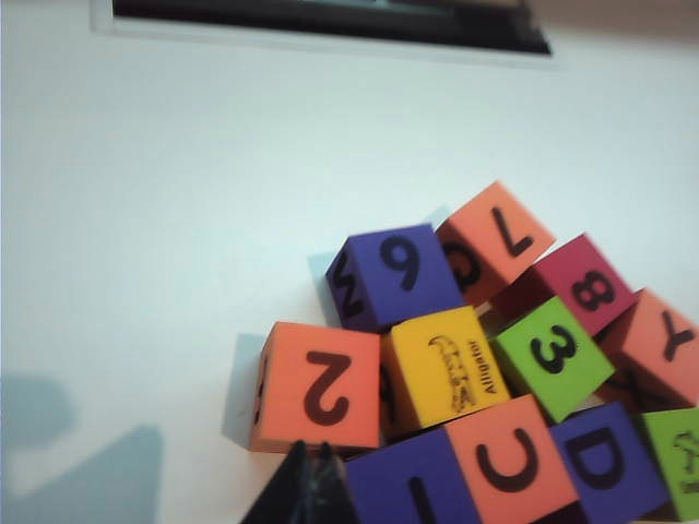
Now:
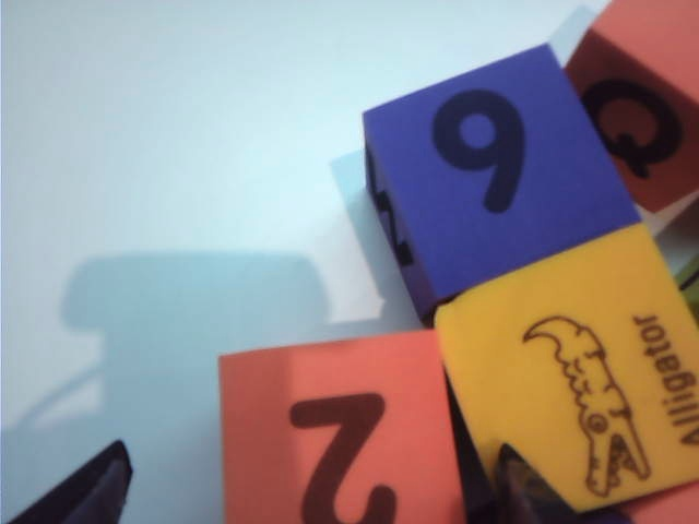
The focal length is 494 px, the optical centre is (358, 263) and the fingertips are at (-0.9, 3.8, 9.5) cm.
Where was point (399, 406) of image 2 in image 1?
[357, 364]
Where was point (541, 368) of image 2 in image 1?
[434, 356]
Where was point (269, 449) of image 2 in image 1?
[294, 369]
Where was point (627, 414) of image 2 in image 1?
[466, 378]
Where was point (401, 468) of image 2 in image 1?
[353, 391]
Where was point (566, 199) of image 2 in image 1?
[436, 290]
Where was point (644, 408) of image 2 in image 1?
[472, 377]
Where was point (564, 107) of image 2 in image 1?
[435, 251]
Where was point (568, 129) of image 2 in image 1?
[437, 259]
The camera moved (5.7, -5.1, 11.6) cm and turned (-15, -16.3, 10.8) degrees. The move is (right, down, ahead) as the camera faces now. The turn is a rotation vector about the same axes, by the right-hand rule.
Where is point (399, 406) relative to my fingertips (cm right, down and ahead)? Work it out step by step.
In image 1: (357, 364)
Lens distortion: small
Without the rotation = (357, 364) rotated by (15, 16.3, -10.8) degrees = (507, 219)
Parallax in y = 219 - 406 = -187 px
Pixels from centre = 219 - 263 = -44 px
Depth = (focal length * move down - pixels from centre * move ahead) / parallax = (494 * (-5.1) - (-44) * 11.6) / (-187) = (-2519.4 - (-510.4)) / (-187) = -2009 / (-187) = 10.7 cm
Right of the camera = (x - centre x) * depth / focal length = (399 - 358) * 10.7 / 494 = 0.9 cm
Down from the camera = (y - centre y) * depth / focal length = (406 - 263) * 10.7 / 494 = 3.1 cm
From the fingertips = (right, down, depth) - fingertips = (0.9, 3.1, 10.7) - (-0.9, 3.8, 9.5) = (1.8, -0.7, 1.2) cm
Would the fingertips close on that exact spot? maybe
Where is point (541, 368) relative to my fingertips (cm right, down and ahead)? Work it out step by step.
In image 1: (434, 356)
Lens distortion: small
Without the rotation = (434, 356) rotated by (15, 16.3, -10.8) degrees = (592, 197)
Parallax in y = 197 - 368 = -171 px
Pixels from centre = 197 - 263 = -66 px
Depth = (focal length * move down - pixels from centre * move ahead) / parallax = (494 * (-5.1) - (-66) * 11.6) / (-171) = (-2519.4 - (-765.6)) / (-171) = -1753.8 / (-171) = 10.3 cm
Right of the camera = (x - centre x) * depth / focal length = (541 - 358) * 10.3 / 494 = 3.8 cm
Down from the camera = (y - centre y) * depth / focal length = (368 - 263) * 10.3 / 494 = 2.2 cm
From the fingertips = (right, down, depth) - fingertips = (3.8, 2.2, 10.3) - (-0.9, 3.8, 9.5) = (4.7, -1.6, 0.8) cm
Would the fingertips close on that exact spot? maybe
